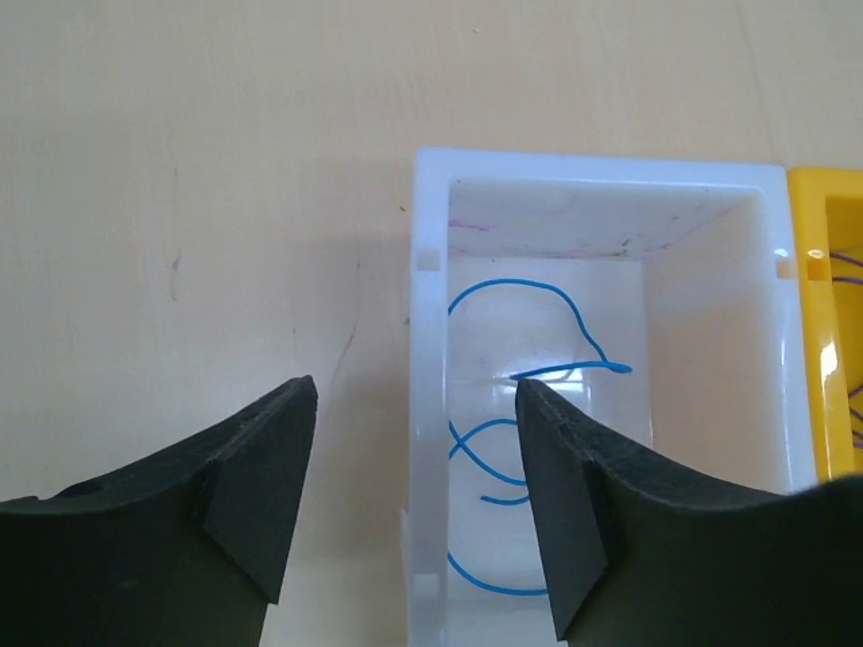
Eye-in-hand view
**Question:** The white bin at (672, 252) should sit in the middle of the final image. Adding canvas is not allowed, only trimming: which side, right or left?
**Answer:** left

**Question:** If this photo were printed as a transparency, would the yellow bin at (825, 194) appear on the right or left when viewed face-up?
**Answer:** right

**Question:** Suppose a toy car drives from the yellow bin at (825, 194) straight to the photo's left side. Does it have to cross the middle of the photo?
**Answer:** yes

